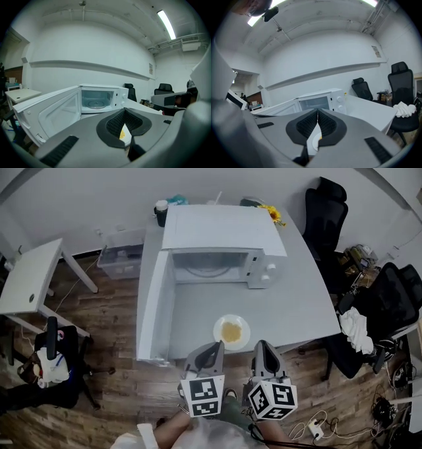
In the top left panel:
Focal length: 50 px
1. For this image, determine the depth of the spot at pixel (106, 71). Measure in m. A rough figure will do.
~1.44 meters
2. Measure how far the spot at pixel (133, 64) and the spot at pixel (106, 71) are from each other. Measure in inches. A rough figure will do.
~41 inches
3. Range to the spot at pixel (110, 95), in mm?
~538 millimeters
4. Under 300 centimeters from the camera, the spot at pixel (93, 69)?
yes
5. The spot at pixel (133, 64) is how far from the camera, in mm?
~1624 millimeters
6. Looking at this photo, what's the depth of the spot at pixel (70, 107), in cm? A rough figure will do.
~22 centimeters
